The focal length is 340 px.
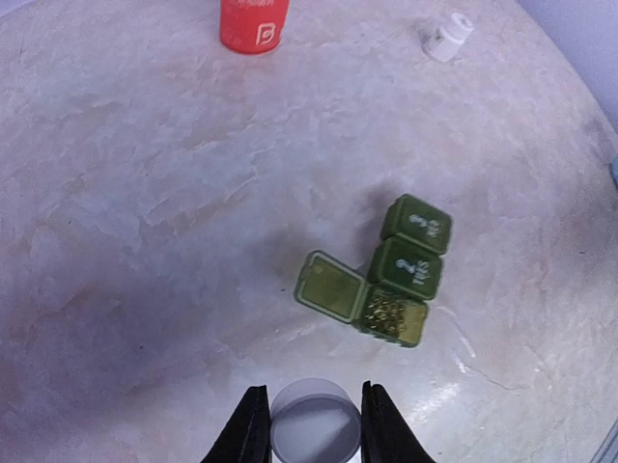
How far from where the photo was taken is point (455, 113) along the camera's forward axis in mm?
279

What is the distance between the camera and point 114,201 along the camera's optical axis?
0.191 meters

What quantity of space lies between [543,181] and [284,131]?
0.842 ft

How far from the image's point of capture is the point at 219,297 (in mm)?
189

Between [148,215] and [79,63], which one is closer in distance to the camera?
[148,215]

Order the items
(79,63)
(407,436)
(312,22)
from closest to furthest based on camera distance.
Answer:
(407,436), (79,63), (312,22)

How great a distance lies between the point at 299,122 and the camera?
236mm

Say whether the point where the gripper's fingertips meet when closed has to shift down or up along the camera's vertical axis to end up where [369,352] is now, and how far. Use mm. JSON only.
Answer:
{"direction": "down", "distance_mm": 23}

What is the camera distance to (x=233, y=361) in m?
0.180

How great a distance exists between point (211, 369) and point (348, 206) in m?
0.133

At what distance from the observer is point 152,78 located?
222 millimetres

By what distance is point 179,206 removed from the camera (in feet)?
0.654

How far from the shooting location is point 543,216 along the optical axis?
26.9 cm

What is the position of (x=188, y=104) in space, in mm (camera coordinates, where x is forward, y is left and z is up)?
(222, 87, 91)

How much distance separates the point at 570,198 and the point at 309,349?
1.028 ft

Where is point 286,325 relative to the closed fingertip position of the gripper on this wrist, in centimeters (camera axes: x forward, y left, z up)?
(9.8, 1.5, -0.3)

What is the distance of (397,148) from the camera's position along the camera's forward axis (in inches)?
9.80

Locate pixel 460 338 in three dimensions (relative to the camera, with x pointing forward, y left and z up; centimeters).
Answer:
(21.4, -10.4, -7.4)

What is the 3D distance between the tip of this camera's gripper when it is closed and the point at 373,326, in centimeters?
9.4

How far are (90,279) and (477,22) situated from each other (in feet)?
1.635

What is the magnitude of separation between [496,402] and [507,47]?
416 millimetres

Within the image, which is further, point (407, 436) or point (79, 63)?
point (79, 63)

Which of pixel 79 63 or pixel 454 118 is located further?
pixel 454 118

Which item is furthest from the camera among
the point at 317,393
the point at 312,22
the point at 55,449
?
the point at 312,22

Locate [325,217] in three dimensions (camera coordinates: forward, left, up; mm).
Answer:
(218, -10, 9)

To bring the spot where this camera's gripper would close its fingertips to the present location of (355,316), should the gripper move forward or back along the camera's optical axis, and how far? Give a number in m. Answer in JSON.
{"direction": "forward", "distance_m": 0.087}

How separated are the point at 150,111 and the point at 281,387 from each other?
20.2cm
